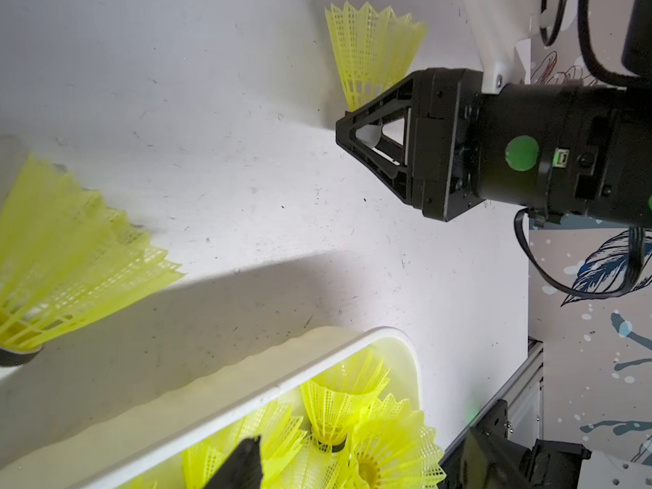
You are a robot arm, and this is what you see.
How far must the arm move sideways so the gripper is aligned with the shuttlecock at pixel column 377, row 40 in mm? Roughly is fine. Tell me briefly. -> For the shuttlecock at pixel column 377, row 40: 6 mm right.
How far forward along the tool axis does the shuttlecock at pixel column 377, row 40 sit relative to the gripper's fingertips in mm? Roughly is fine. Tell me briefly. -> Estimated 176 mm.
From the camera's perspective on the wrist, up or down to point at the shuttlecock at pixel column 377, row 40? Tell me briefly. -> Up, in the camera frame.
